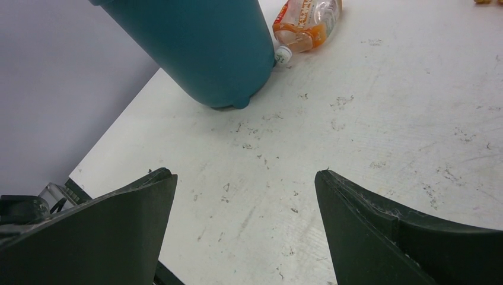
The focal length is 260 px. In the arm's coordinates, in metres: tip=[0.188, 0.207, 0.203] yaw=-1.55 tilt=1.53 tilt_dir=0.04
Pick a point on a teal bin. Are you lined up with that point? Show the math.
Teal bin: pixel (204, 38)
Spot straight below the gripper: (323, 255)
Offset right in the image ≈ -0.091 m
Offset up in the image ≈ 0.275 m
Image right, in the arm's axes = (cos(yaw), sin(yaw)) = (cos(-1.55), sin(-1.55)) = (0.021, -1.000)
Image up, in the arm's axes = (-sin(yaw), cos(yaw)) = (1.000, 0.021)
Move = offset right × image right + offset up × image up = -0.091 × (0.021, -1.000) + 0.275 × (1.000, 0.021) = (0.273, 0.097) m
Target = tip + move = (0.188, 0.207) + (0.273, 0.097) = (0.461, 0.304) m
Distance to move = √(0.273² + 0.097²) = 0.290 m
Lined up (within 0.02 m)? 0.290 ≥ 0.02, so no
